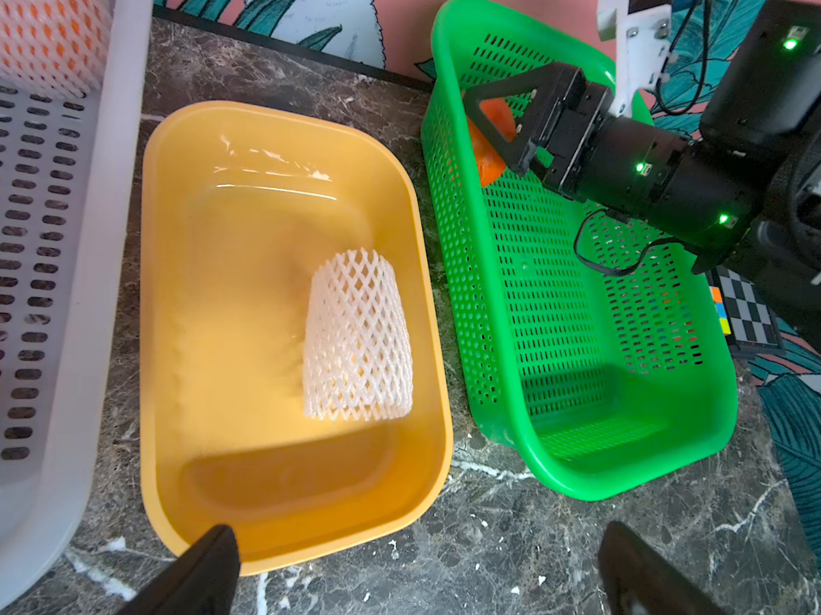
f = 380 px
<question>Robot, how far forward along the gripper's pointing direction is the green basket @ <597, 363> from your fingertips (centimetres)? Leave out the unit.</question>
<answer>28.9</answer>
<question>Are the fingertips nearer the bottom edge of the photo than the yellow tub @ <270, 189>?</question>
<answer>yes</answer>
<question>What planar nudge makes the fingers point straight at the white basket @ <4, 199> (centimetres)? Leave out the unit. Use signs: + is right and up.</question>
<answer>(-23.5, 5.0)</answer>
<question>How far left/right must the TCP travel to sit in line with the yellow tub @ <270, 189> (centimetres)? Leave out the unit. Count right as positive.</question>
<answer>-10.9</answer>
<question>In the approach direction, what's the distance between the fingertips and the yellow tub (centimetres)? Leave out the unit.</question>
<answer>24.2</answer>
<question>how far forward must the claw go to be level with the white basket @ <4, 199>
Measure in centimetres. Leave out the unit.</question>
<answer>16.4</answer>
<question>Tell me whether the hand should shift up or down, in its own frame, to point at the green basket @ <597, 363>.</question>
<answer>down</answer>
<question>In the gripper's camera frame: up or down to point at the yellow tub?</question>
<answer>up</answer>
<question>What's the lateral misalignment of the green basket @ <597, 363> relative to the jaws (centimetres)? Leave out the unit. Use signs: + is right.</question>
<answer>19.7</answer>
